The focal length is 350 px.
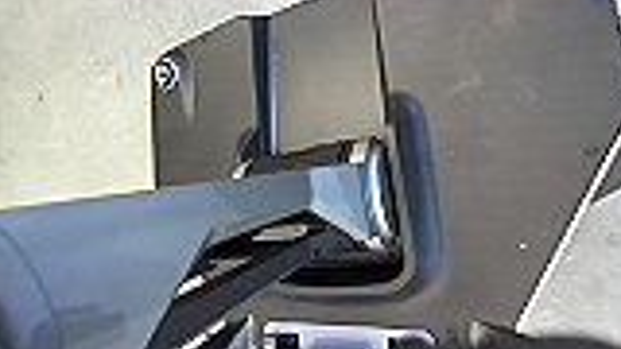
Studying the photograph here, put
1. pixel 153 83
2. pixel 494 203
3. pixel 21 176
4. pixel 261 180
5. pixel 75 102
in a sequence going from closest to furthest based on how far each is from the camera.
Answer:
pixel 261 180 → pixel 494 203 → pixel 153 83 → pixel 75 102 → pixel 21 176

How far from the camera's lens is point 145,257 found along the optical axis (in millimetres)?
137

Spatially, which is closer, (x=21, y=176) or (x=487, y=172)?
(x=487, y=172)

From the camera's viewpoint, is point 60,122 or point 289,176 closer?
point 289,176

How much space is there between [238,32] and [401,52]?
0.873 ft

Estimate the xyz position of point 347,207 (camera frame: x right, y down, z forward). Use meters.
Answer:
(0.032, 0.029, 0.306)

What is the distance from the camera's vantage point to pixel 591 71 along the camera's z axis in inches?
12.90

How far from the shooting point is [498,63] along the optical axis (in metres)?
0.37

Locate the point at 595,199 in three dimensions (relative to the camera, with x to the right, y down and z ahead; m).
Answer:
(0.299, 0.026, 0.364)

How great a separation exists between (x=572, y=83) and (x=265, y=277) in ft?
1.11

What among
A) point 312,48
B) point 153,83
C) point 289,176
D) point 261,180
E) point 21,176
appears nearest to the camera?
point 261,180

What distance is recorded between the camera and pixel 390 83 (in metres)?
0.41

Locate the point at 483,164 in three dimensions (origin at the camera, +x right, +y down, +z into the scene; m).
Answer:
(0.178, -0.010, 0.360)

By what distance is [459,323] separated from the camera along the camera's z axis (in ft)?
1.17

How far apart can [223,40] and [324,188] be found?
382 mm

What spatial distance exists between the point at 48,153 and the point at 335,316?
1263mm

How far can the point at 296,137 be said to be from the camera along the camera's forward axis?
0.52m

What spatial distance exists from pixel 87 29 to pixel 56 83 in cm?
23.8

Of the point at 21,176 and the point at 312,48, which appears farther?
the point at 21,176

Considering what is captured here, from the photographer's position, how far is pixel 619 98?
12.39 inches

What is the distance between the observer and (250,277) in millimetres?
209

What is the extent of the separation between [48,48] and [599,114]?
1.50m

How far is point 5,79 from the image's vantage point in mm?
1329
